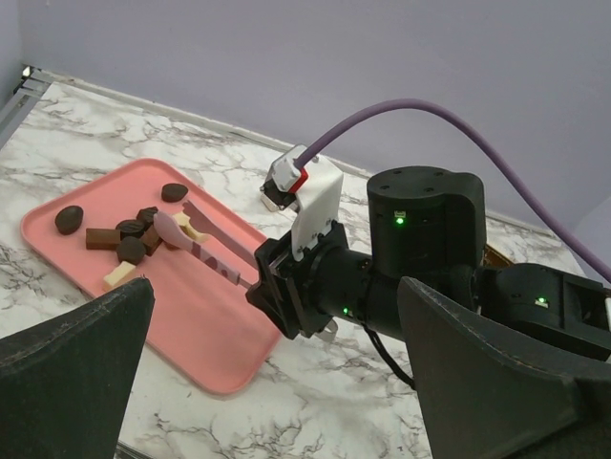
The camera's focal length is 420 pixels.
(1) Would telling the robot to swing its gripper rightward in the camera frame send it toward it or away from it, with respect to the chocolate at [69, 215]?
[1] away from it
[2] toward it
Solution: [1] away from it
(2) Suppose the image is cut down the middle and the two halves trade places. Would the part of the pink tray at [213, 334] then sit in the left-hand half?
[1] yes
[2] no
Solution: [2] no
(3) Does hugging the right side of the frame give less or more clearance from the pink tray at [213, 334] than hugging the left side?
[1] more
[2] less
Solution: [1] more
